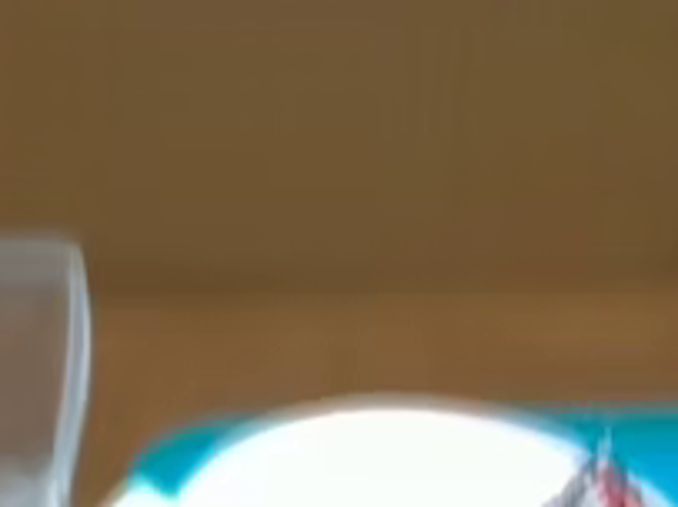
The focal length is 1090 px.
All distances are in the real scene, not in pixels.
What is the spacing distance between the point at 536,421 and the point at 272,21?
247mm

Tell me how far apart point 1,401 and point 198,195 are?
210 mm

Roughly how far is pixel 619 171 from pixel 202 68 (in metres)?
0.245

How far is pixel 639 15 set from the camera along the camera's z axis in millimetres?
617

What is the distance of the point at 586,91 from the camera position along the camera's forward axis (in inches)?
24.76

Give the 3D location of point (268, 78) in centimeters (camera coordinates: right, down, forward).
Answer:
(-4.0, -9.5, 59.7)

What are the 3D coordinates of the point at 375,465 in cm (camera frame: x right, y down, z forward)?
(1.3, 8.6, 44.6)

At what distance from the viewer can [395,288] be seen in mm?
651

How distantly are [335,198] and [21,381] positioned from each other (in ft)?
0.807

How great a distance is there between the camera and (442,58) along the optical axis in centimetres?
60.7

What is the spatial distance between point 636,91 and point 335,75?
0.548 ft

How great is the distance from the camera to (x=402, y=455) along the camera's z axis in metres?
0.450

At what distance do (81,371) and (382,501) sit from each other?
149mm

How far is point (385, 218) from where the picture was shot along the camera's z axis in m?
0.640

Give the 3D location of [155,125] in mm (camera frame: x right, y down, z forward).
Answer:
(-103, -71, 598)

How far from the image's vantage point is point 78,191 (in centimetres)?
60.7

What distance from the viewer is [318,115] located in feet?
1.998

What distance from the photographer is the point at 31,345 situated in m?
0.432
